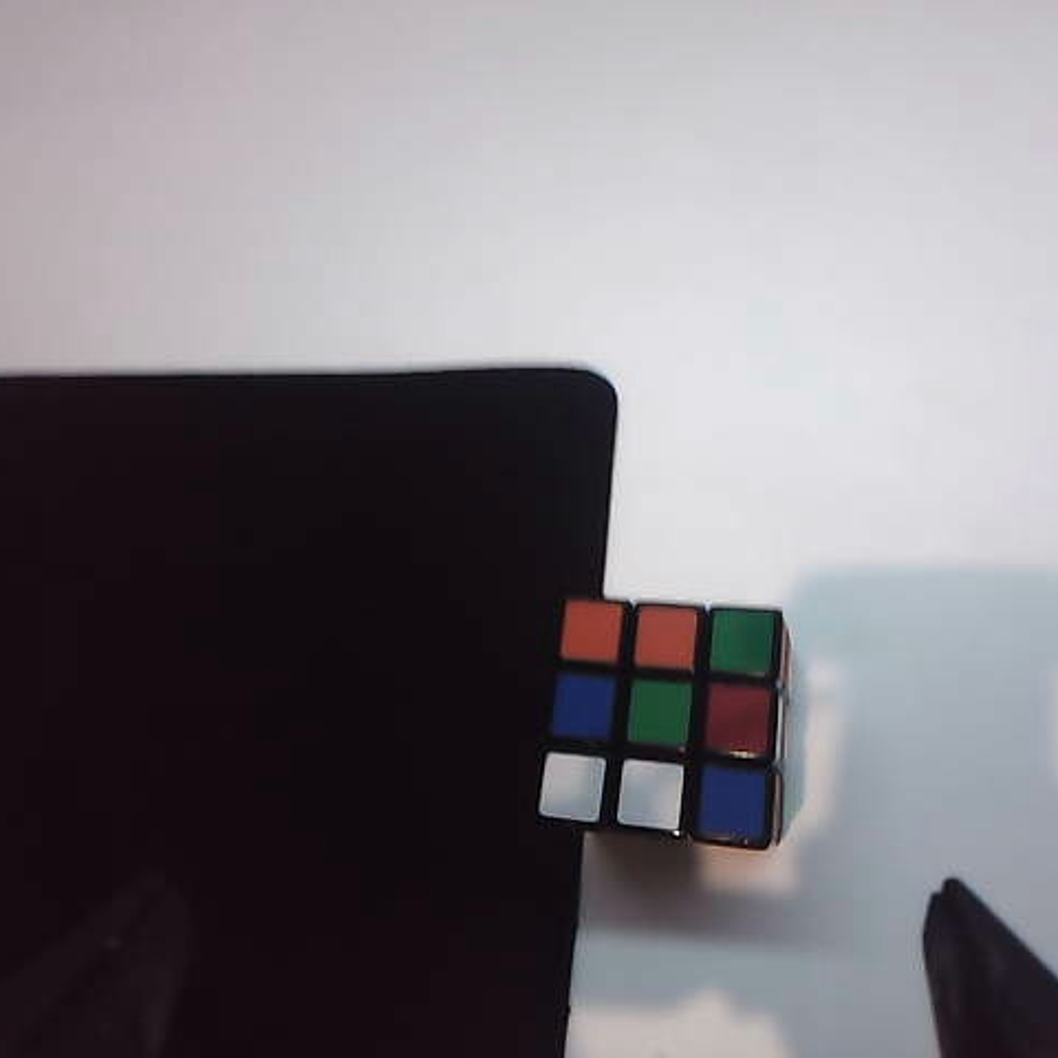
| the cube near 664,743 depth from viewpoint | 243 mm. |
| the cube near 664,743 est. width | 58 mm. |
